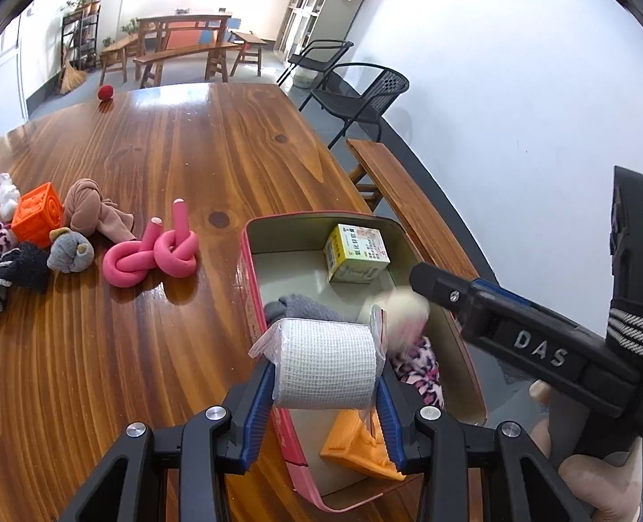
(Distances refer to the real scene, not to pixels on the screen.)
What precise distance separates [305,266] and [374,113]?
155.5cm

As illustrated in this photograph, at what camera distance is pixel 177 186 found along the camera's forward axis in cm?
29.4

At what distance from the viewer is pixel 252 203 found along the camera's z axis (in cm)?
31.4

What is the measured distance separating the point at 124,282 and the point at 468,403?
323mm

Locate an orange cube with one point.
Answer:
(37,212)

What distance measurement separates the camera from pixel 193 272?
0.748 feet

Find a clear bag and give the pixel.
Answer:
(324, 362)

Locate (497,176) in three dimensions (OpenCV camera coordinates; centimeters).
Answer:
(89.0, -45.4, 116.0)

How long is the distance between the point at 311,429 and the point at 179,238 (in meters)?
0.199

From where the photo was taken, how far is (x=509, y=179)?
109.9 cm

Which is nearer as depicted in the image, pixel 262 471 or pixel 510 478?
pixel 510 478

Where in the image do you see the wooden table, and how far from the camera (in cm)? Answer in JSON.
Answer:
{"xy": [140, 154], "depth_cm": 30.7}

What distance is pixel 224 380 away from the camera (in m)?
0.190

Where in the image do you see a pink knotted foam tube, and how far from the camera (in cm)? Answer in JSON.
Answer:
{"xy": [151, 255], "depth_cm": 20.5}

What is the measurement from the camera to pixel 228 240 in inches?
10.71

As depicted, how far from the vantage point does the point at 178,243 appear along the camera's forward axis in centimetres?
22.7

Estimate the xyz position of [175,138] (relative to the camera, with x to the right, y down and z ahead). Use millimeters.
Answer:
(-218, -191, 348)

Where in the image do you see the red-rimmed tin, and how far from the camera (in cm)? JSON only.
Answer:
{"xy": [248, 261], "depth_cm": 19.6}

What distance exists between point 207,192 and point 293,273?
14.6cm

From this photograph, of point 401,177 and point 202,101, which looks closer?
point 202,101

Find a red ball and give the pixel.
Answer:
(105,92)

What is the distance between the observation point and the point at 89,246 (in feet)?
0.605

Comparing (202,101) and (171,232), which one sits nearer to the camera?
(171,232)
